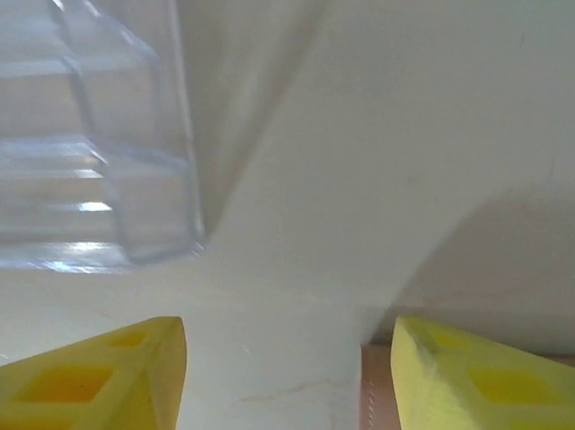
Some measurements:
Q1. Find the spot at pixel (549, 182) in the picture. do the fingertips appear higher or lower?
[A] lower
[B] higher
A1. [A] lower

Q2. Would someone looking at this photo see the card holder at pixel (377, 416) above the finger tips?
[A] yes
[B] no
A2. [B] no

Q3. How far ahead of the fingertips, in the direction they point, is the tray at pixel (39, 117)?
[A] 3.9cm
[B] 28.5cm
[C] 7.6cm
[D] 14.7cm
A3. [C] 7.6cm

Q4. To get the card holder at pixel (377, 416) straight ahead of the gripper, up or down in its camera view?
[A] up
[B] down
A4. [B] down

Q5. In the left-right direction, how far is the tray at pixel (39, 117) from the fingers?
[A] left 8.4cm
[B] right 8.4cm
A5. [A] left 8.4cm

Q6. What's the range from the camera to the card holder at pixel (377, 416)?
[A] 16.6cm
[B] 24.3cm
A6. [A] 16.6cm

